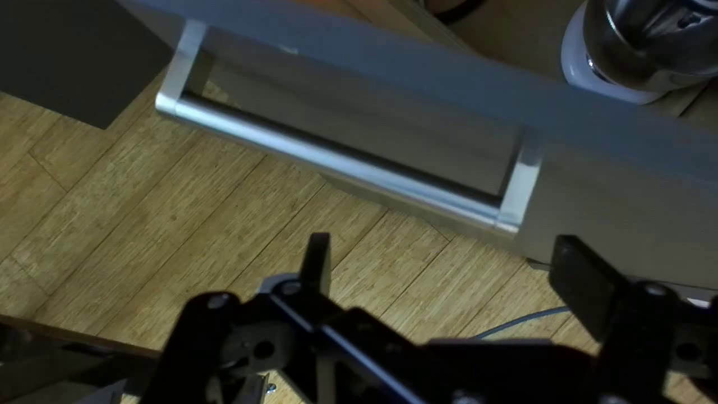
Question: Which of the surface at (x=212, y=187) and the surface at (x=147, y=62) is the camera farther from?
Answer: surface at (x=212, y=187)

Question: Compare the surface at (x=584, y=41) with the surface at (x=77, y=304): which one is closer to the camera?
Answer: surface at (x=584, y=41)

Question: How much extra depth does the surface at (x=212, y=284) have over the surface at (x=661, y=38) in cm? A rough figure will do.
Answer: 36

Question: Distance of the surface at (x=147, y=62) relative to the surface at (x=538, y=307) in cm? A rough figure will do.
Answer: 89

